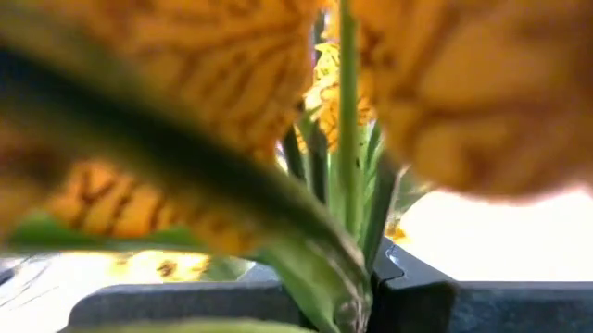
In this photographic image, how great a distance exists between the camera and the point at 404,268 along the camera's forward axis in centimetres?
6.4

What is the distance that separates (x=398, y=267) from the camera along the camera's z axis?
2.52 inches

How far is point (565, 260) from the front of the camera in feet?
1.297

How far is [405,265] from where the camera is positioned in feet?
0.212

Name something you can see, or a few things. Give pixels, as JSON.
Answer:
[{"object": "green stem", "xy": [346, 112]}]

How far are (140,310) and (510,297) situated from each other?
4.4cm

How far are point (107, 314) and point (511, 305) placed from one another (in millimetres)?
49

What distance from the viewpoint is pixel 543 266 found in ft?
1.290

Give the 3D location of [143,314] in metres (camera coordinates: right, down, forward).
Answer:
(-0.019, 0.018, 0.036)

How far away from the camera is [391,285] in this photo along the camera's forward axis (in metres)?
0.055

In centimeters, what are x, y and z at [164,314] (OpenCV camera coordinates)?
(-1.6, 1.8, 3.6)

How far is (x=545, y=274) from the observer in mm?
383

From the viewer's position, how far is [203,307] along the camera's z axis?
0.036m

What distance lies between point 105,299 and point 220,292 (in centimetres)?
1.4
